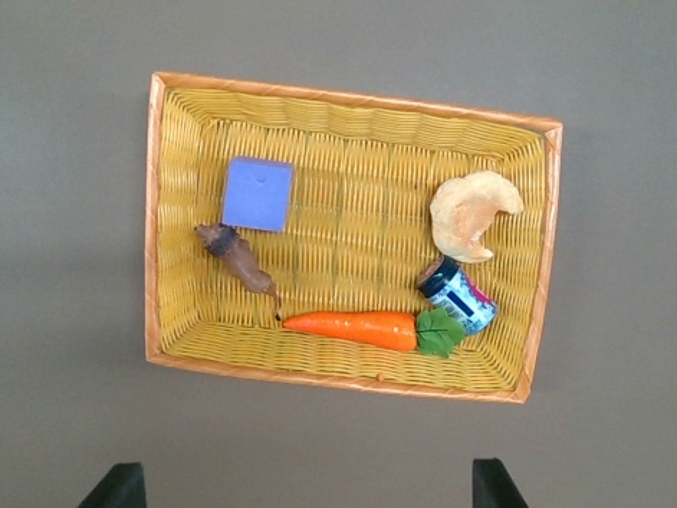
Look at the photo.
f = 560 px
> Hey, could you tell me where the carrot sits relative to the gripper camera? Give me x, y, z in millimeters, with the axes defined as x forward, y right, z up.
[583, 37, -66]
